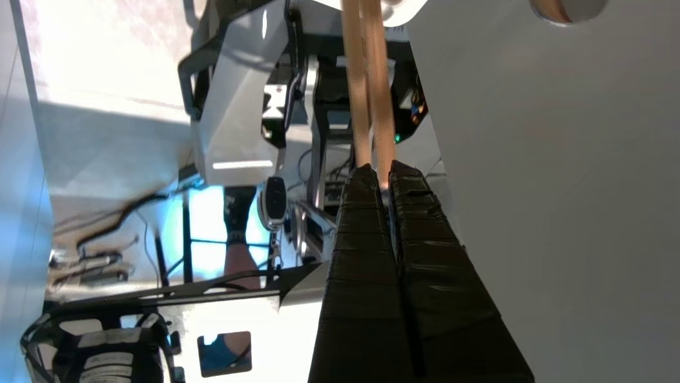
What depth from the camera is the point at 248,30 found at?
1.995ft

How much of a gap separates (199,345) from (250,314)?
0.213 feet

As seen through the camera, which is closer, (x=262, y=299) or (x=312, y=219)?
(x=262, y=299)

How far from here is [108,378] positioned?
35.5 centimetres

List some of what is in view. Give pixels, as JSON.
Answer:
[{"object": "chopsticks", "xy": [367, 59]}]

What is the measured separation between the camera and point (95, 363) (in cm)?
36.8

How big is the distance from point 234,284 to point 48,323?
16.8cm

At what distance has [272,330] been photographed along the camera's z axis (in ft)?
1.430

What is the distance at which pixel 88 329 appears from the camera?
1.288ft

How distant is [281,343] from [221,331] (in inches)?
2.50

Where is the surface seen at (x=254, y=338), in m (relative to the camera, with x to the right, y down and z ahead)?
(-0.090, 0.154, 0.438)

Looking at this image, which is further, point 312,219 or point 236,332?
point 312,219

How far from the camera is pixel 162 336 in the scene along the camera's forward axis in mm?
410

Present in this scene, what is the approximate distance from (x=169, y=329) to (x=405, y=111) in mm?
606

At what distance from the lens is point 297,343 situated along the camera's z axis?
0.446 meters

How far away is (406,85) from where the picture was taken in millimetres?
790

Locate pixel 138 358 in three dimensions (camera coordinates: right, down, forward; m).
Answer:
(-0.182, 0.151, 0.378)
